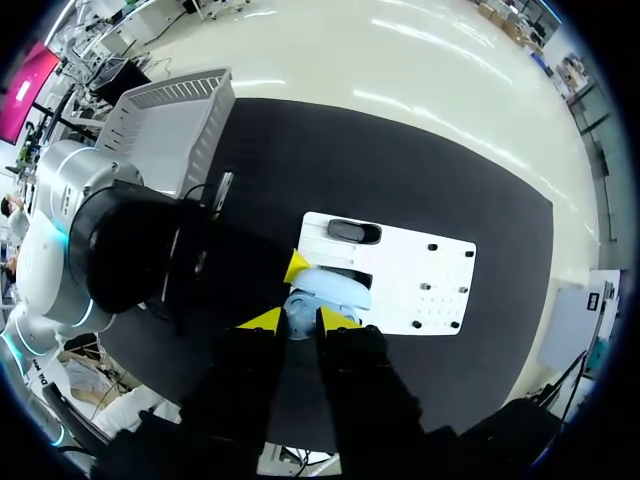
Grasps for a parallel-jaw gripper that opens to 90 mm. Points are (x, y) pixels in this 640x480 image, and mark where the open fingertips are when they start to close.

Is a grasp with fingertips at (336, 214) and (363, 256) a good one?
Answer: Yes

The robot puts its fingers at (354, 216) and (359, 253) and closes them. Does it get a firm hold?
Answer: Yes

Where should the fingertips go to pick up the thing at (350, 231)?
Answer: [[348, 250], [354, 216]]

